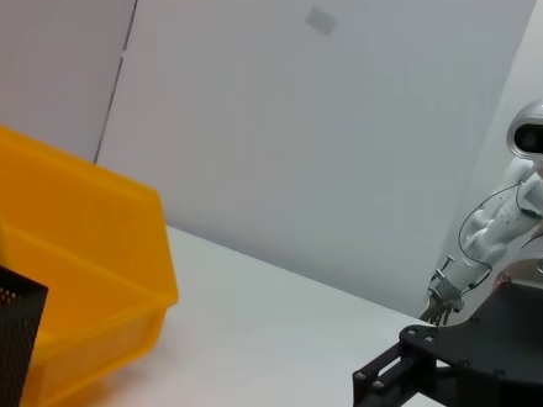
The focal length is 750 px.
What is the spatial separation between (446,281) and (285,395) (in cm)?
159.4

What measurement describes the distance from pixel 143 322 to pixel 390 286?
1.387 feet

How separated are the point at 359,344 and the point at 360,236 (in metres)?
0.182

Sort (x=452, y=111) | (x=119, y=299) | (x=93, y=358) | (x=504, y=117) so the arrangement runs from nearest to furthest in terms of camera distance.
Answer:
(x=93, y=358) < (x=119, y=299) < (x=452, y=111) < (x=504, y=117)

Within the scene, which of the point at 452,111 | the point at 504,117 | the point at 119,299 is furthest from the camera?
the point at 504,117

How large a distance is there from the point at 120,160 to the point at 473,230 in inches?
55.98

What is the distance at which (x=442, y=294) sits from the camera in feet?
6.758

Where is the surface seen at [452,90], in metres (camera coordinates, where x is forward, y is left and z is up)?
(0.774, -0.187, 0.117)

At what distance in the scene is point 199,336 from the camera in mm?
583

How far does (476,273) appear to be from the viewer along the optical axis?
6.565 ft

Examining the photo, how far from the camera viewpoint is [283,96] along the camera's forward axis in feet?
2.655

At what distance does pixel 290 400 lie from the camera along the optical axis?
1.717 feet

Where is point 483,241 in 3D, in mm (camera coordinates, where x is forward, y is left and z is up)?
(1985, -565, -101)

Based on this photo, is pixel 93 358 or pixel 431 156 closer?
pixel 93 358

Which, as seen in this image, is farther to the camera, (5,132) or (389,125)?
(389,125)

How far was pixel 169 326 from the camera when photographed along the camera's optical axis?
0.585m

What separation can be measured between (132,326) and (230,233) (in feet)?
1.336

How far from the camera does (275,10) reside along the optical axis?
794mm

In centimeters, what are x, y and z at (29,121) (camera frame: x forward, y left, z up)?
(70.2, 22.0, 7.5)

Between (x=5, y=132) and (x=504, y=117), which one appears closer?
(x=5, y=132)

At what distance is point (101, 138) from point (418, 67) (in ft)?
1.177

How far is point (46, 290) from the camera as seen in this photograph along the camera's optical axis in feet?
1.028

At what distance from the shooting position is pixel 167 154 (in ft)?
2.775
